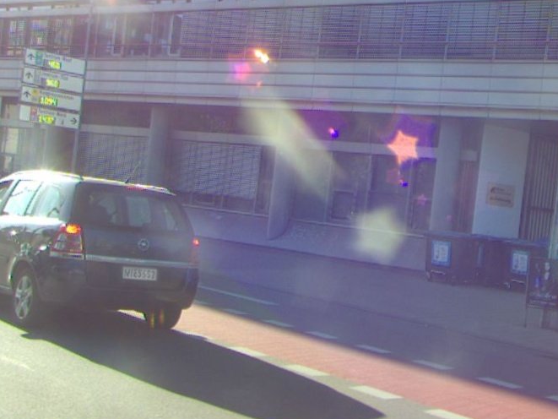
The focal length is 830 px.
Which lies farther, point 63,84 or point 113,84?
point 113,84

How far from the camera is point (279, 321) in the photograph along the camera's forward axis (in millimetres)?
12633

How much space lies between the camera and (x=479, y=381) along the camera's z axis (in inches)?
359

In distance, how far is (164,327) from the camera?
10.4 meters

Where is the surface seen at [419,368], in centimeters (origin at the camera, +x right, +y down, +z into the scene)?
(164, 181, 969)

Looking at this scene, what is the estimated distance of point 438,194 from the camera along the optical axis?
74.0 ft

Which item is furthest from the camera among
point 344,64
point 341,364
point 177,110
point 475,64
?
point 177,110

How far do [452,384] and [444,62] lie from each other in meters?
14.8

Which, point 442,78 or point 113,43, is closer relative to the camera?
point 442,78

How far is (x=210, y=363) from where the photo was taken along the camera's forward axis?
872 centimetres

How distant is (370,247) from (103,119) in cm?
1407

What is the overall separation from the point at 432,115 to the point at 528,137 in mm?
3117

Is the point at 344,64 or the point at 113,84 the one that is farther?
the point at 113,84

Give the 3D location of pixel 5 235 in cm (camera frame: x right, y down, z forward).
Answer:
(-295, 29, 1026)

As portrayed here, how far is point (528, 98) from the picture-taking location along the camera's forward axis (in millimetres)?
20425

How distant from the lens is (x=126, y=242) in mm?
9165

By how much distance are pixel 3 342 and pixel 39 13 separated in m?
28.1

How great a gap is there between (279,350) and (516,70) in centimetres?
1328

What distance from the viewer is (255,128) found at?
28.7 meters

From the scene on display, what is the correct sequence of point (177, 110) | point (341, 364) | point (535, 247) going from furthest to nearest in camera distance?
1. point (177, 110)
2. point (535, 247)
3. point (341, 364)

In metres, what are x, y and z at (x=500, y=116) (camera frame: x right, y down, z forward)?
(5.68, -2.36, 21.10)

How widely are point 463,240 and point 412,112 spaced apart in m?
4.19

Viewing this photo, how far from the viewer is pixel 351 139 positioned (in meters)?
25.9
